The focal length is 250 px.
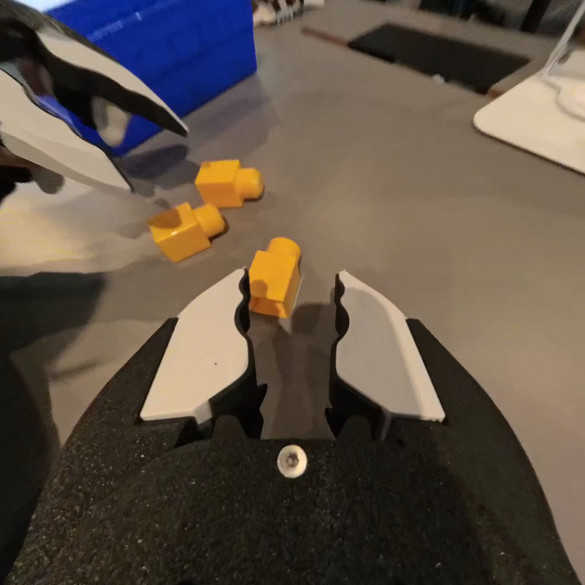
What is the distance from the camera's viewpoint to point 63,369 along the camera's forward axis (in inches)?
7.52

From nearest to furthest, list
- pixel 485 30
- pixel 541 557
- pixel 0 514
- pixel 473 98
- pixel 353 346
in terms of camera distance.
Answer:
pixel 541 557 → pixel 353 346 → pixel 0 514 → pixel 473 98 → pixel 485 30

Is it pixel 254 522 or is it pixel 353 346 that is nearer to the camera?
pixel 254 522

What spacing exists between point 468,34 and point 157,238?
54.8cm

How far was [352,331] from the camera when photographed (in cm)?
8.5

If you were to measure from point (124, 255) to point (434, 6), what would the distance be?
2.423m

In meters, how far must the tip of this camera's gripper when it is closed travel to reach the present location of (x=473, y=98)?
0.350

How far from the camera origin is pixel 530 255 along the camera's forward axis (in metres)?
0.191

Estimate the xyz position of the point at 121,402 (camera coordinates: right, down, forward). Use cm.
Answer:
(-4.4, 2.8, 6.3)

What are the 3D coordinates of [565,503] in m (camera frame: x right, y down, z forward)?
(0.139, 0.107, 0.125)

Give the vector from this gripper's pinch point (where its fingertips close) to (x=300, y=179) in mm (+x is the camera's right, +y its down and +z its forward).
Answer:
(9, -111, 120)

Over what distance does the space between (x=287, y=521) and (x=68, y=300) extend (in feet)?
0.897

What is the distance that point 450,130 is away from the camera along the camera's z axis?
0.899 feet

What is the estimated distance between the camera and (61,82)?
0.530 feet

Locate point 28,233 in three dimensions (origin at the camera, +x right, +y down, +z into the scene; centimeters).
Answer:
(-29.4, -6.5, 27.3)

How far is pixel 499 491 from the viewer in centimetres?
4.7

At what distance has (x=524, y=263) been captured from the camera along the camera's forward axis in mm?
188

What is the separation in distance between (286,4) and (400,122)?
0.442 m

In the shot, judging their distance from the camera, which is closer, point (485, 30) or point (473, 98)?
point (473, 98)

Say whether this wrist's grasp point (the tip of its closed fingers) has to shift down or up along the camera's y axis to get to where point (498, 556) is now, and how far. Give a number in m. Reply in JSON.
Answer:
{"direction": "down", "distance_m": 0.050}

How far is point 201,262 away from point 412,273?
0.182 meters

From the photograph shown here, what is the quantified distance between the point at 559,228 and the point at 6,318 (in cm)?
47.9

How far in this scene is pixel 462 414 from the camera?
60mm

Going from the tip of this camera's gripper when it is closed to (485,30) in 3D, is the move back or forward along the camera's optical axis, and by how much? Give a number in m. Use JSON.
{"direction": "forward", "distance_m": 0.234}

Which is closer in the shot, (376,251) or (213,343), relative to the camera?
(213,343)

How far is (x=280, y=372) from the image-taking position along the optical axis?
17.1 cm

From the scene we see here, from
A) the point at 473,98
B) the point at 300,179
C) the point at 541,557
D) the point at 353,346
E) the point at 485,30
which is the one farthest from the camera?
the point at 485,30
